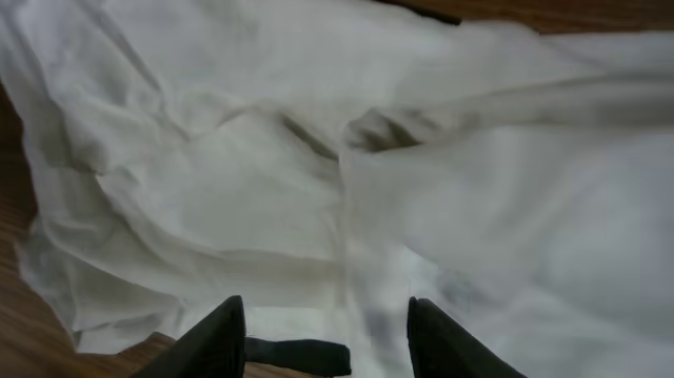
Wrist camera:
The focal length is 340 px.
The crumpled white thin-fabric T-shirt at pixel x=318, y=189 appears at a camera distance of 6.2 in.
In camera coordinates, the point at x=300, y=120 has a depth of 5.9 in.
Between the point at x=65, y=204 and the point at x=257, y=21, the object deeper in the scene is the point at x=65, y=204.
Seen from the camera, the point at x=141, y=177 lies at a depth of 7.3 in.
The crumpled white thin-fabric T-shirt at pixel x=318, y=189 and the point at x=65, y=204 are 6.3 in apart.
Straight-line distance, the point at x=585, y=18 to the point at x=257, y=21: 4.7 in.
The camera is separated from the point at x=496, y=87 by 4.9 in.
